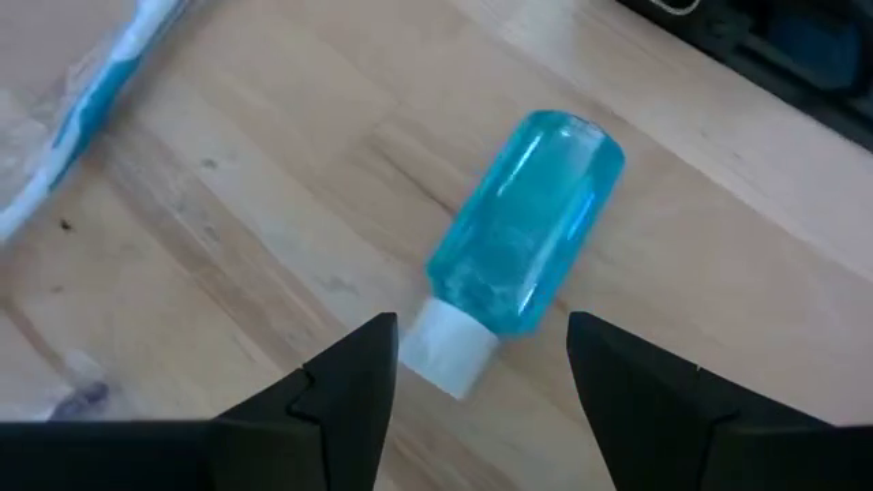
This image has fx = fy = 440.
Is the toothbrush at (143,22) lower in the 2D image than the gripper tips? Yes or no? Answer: No.
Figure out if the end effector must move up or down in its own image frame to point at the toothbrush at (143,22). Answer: Up.
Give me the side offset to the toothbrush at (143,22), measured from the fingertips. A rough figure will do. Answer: Left by 12 centimeters.
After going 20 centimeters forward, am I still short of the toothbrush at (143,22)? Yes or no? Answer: No.
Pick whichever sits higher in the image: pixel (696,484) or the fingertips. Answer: The fingertips.
